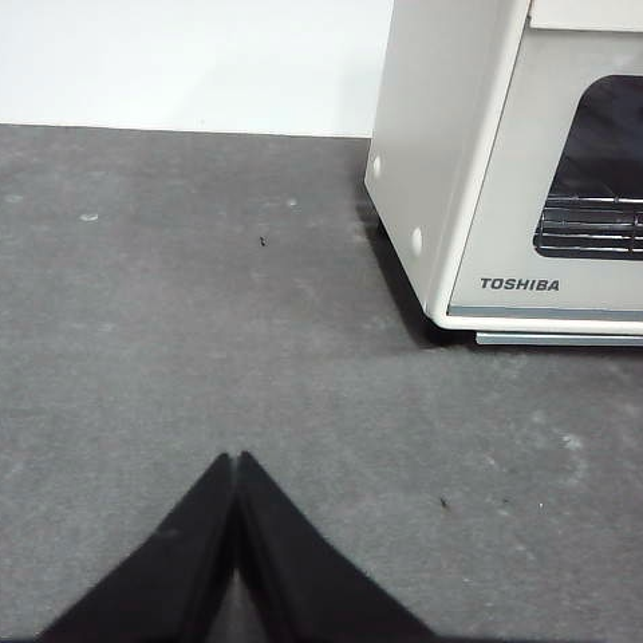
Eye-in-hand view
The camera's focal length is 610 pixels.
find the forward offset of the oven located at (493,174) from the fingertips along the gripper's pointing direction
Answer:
187 millimeters
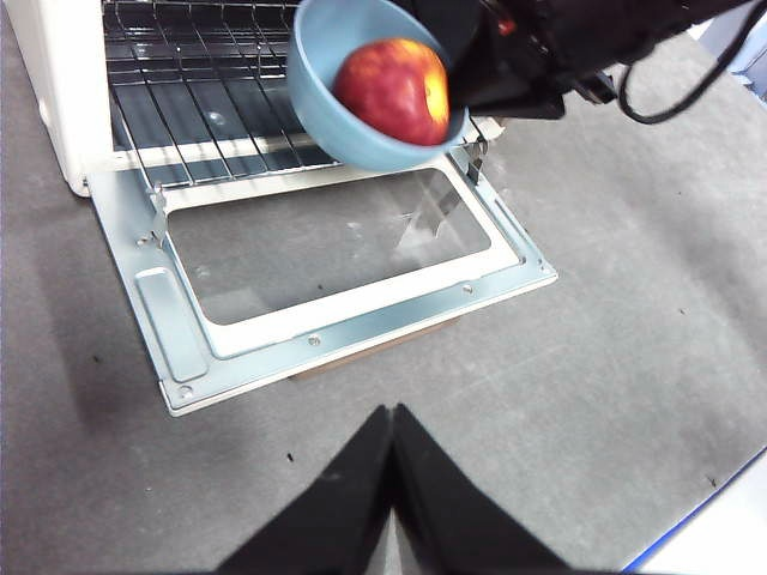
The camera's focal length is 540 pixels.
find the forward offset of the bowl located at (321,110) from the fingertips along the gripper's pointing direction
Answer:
241 millimeters
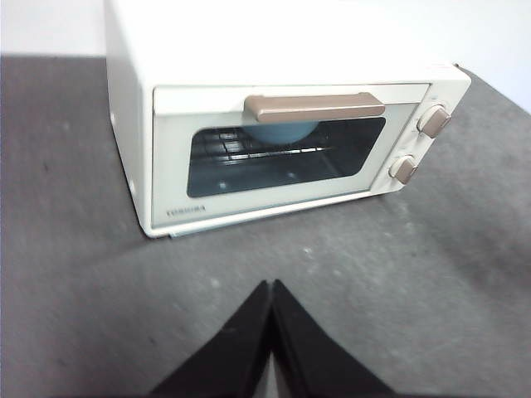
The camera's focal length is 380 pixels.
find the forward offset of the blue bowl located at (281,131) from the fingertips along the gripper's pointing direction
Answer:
298 millimeters
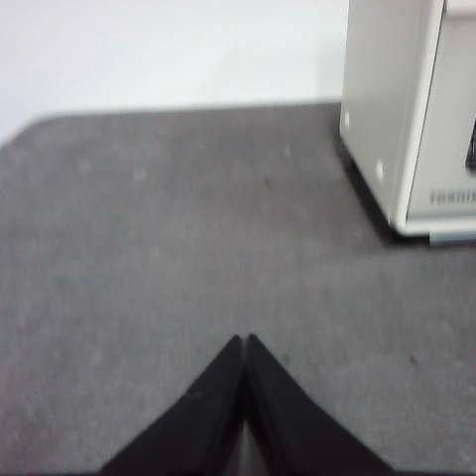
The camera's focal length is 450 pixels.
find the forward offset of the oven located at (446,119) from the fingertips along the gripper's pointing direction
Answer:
190 millimeters
